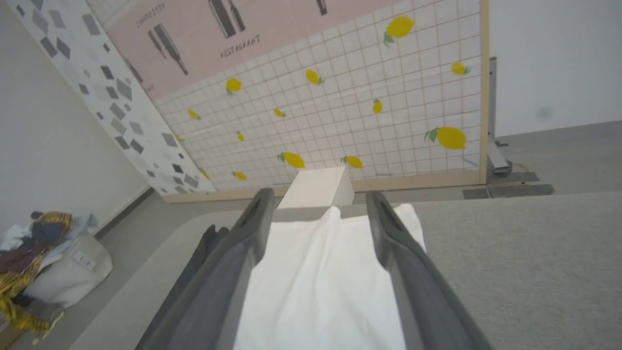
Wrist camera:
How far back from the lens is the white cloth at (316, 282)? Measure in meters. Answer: 0.305 m.
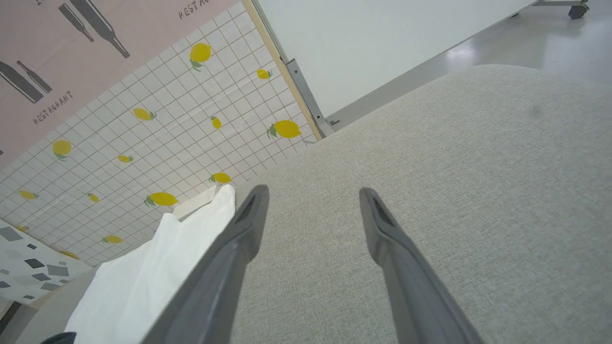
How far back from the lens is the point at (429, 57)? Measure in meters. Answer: 1.037 m.
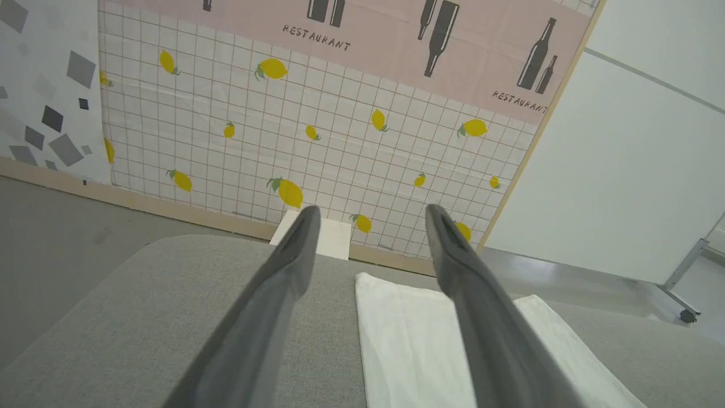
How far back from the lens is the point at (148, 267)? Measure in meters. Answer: 0.342 m.
